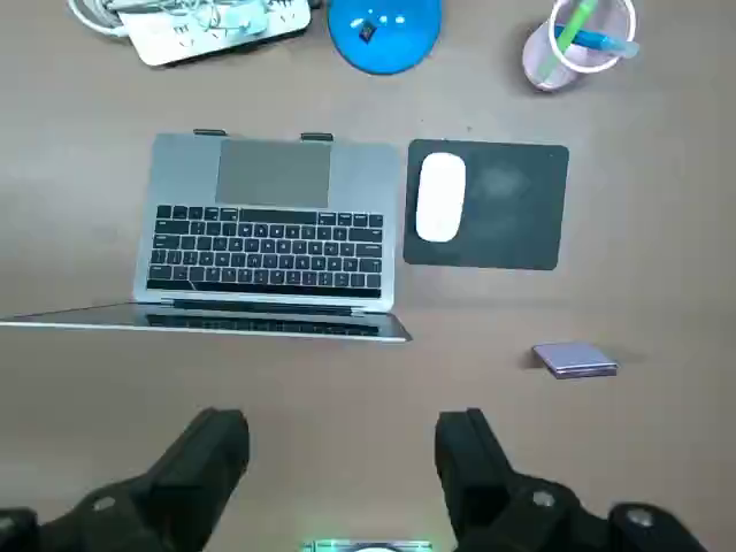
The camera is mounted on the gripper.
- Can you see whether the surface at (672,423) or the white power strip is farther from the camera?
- the surface at (672,423)
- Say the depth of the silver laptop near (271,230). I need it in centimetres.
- approximately 53.0 cm
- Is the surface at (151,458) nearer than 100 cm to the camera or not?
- yes
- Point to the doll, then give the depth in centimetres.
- This photo doesn't show any doll.
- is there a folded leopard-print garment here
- no
